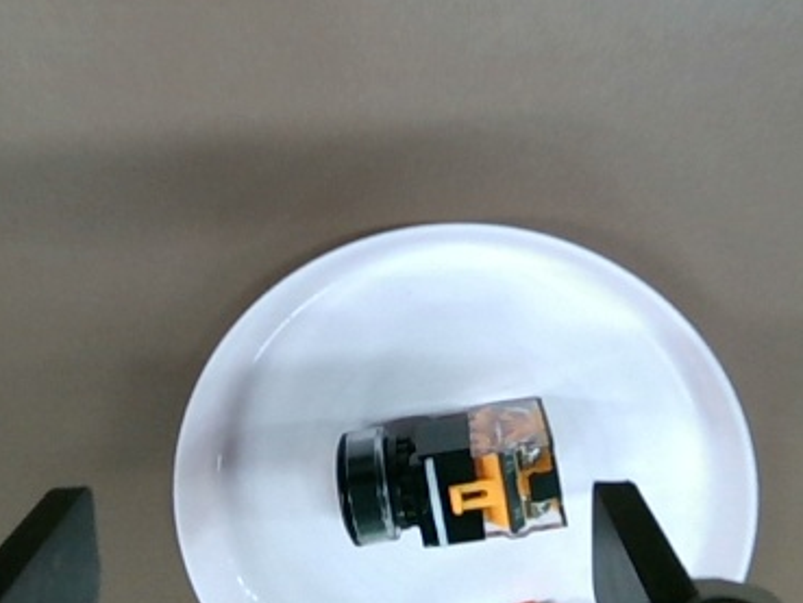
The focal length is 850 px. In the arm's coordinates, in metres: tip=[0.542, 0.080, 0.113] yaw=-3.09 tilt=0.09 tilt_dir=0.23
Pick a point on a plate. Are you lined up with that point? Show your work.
Plate: pixel (351, 342)
Where the gripper would land: (391, 332)
Offset right in the image ≈ -0.013 m
Offset up in the image ≈ -0.003 m
Image right, in the arm's axes = (cos(yaw), sin(yaw)) = (cos(-3.09), sin(-3.09)) = (-0.999, -0.052)
Image up, in the arm's axes = (-sin(yaw), cos(yaw)) = (0.052, -0.999)
Move = offset right × image right + offset up × image up = -0.013 × (-0.999, -0.052) + (-0.003) × (0.052, -0.999) = (0.013, 0.004) m
New position = tip + move = (0.542, 0.080) + (0.013, 0.004) = (0.555, 0.084) m
Distance to move = √(0.013² + 0.004²) = 0.014 m
Lined up (within 0.02 m)? 0.014 < 0.02, so yes
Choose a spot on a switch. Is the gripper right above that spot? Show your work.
Switch: pixel (449, 484)
Where the gripper would land: (391, 332)
Offset right in the image ≈ 0.019 m
Offset up in the image ≈ -0.037 m
Image right, in the arm's axes = (cos(yaw), sin(yaw)) = (cos(-3.09), sin(-3.09)) = (-0.999, -0.052)
Image up, in the arm's axes = (-sin(yaw), cos(yaw)) = (0.052, -0.999)
Move = offset right × image right + offset up × image up = 0.019 × (-0.999, -0.052) + (-0.037) × (0.052, -0.999) = (-0.021, 0.036) m
New position = tip + move = (0.542, 0.080) + (-0.021, 0.036) = (0.521, 0.116) m
Distance to move = √((-0.021)² + 0.036²) = 0.042 m
Lined up (within 0.02 m)? 0.042 ≥ 0.02, so no
